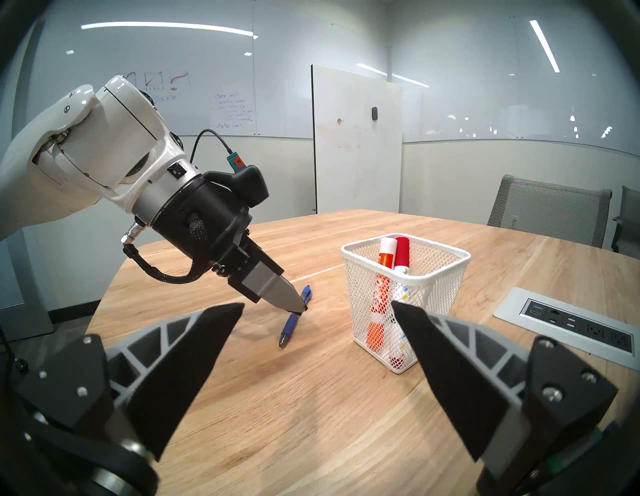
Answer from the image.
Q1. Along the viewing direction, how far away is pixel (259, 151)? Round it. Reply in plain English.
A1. The photo places pixel (259, 151) at a depth of 80 inches.

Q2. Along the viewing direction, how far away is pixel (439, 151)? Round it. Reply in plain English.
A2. The photo places pixel (439, 151) at a depth of 98 inches.

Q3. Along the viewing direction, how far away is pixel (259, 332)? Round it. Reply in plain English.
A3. The photo places pixel (259, 332) at a depth of 11 inches.

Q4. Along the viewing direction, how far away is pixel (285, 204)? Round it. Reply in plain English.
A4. The photo places pixel (285, 204) at a depth of 91 inches.

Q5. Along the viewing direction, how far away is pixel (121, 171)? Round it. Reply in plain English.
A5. The photo places pixel (121, 171) at a depth of 7 inches.

